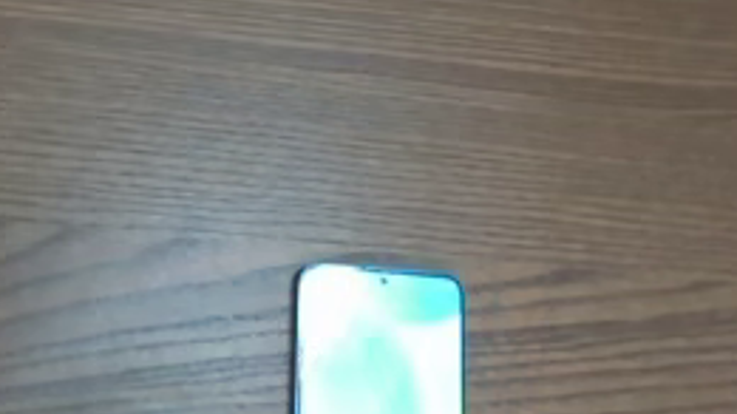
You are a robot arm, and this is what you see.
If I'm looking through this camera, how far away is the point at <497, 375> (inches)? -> The depth is 16.8 in.
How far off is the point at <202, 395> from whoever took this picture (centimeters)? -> The depth is 37.7 cm.
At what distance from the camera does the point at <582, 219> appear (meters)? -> It's 0.458 m away.
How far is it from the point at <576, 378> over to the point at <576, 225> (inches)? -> About 2.8 in.
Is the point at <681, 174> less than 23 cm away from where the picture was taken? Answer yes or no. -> no
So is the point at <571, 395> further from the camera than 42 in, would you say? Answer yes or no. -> no
